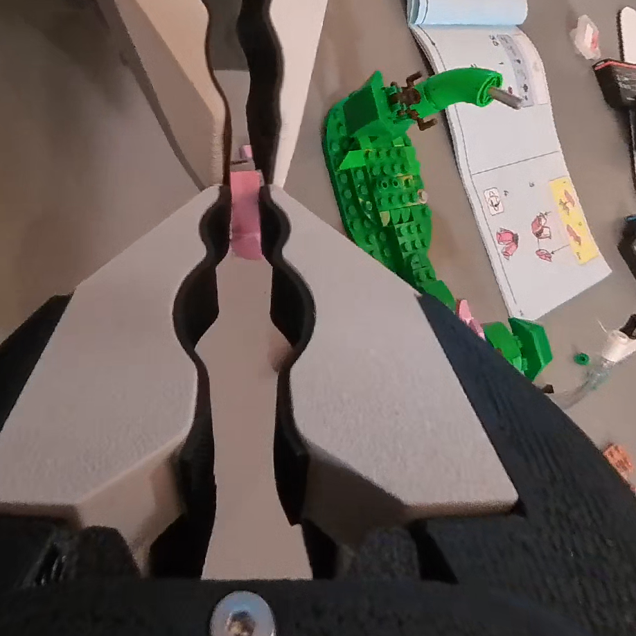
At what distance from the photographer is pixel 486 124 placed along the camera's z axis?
35.8cm

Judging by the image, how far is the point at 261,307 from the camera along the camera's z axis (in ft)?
0.779

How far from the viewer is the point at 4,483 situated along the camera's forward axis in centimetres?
6.6

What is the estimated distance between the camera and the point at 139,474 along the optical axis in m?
0.068

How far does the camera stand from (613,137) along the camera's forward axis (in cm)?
48.3

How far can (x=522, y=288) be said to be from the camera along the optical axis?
0.361m

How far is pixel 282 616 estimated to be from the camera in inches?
2.19

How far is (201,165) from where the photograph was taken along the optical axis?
144 mm

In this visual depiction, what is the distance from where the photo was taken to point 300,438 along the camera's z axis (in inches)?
2.95

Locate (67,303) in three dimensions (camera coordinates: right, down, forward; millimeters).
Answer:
(-43, -3, 90)

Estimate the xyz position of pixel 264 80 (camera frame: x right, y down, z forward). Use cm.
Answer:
(-1.6, -6.8, 14.9)
